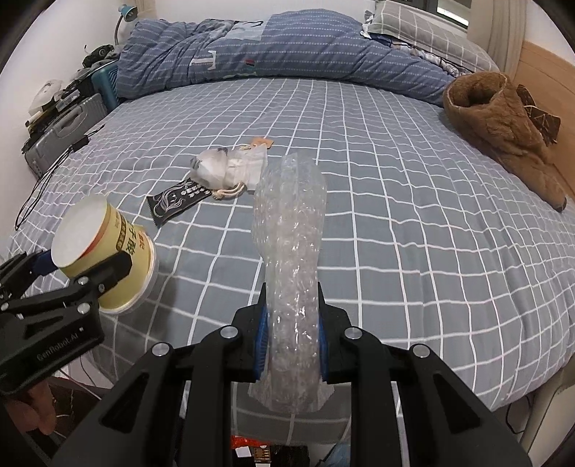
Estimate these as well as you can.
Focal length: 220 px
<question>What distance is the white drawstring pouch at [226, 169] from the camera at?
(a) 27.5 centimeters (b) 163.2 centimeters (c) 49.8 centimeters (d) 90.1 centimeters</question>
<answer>a</answer>
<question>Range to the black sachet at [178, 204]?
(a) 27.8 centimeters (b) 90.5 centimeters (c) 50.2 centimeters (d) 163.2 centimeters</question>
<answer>a</answer>
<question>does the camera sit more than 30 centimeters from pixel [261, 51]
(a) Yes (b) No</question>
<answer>a</answer>
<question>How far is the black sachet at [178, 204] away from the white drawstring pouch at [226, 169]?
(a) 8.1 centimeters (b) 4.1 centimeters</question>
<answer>a</answer>
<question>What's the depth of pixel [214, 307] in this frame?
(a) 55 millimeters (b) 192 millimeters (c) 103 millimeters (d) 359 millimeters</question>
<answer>b</answer>
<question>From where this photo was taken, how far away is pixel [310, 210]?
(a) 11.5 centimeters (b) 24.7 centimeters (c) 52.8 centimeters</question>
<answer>a</answer>
